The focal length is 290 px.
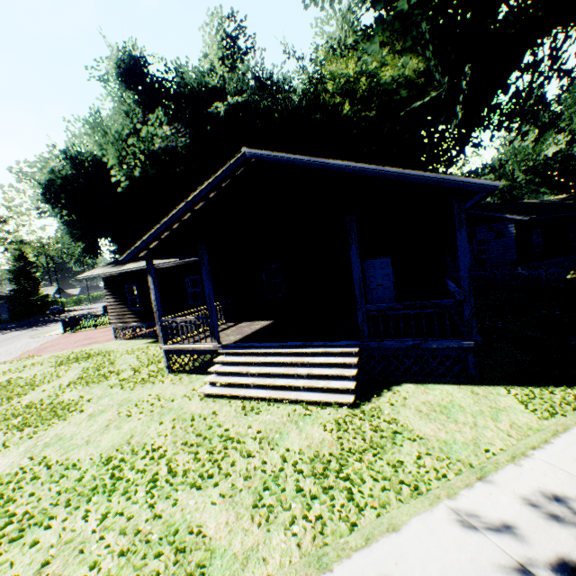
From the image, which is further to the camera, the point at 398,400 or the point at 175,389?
the point at 175,389

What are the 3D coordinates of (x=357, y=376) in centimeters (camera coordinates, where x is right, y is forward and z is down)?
(196, 808, 249)

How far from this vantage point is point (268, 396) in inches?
291

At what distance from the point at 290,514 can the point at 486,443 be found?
11.4ft

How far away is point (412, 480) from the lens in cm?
427

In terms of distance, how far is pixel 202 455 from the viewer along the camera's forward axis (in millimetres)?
5582

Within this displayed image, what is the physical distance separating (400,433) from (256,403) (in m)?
3.61

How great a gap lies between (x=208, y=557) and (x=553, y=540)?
392 centimetres

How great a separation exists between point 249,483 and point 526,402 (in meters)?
5.56

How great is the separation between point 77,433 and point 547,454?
9.63 m

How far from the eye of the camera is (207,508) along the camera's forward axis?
14.1 feet

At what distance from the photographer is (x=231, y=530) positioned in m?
3.88

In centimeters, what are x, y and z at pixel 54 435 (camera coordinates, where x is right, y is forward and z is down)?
(-587, 724, 370)

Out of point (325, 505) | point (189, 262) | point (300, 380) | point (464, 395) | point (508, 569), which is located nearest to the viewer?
point (508, 569)

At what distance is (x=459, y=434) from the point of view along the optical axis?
205 inches

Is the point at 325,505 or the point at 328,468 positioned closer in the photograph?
the point at 325,505

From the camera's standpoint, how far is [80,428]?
7.39 meters

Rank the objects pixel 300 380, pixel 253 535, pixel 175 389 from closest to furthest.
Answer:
pixel 253 535
pixel 300 380
pixel 175 389

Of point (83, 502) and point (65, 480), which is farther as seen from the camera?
point (65, 480)

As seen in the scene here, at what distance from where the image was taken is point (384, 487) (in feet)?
13.8

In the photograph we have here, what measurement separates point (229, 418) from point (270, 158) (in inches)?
263

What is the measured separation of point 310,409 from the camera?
670cm

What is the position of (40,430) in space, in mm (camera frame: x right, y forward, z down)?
(-6528, 7582, 3755)
